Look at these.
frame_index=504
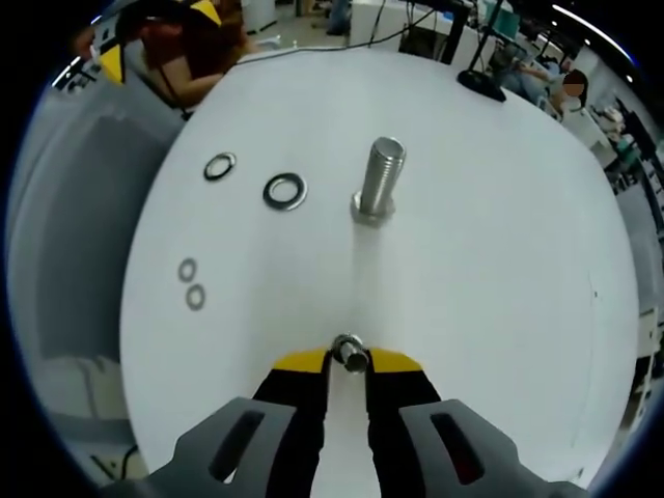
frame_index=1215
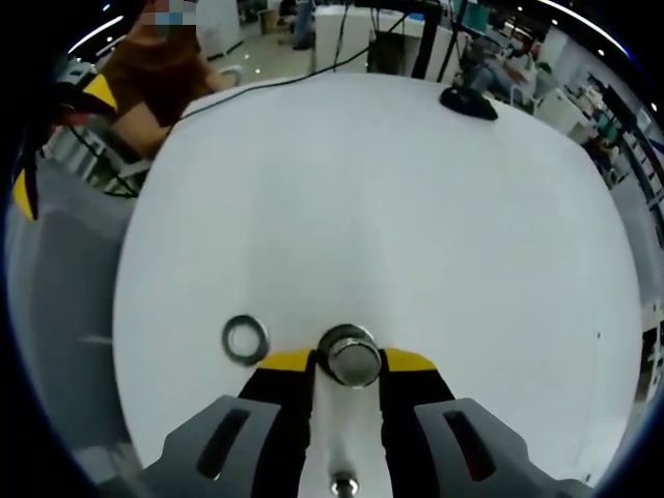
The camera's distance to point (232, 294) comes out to 14.5 cm.
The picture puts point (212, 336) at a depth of 13.2 cm.
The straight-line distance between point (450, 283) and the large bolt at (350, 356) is 11.0 cm.
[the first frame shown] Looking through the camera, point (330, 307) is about 14.2 cm away.
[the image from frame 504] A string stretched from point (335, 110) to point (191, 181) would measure 17.0 cm.
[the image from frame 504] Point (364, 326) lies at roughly 13.9 cm from the camera.
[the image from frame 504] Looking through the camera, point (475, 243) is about 16.0 cm away.
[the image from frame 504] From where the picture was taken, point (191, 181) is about 17.4 cm away.
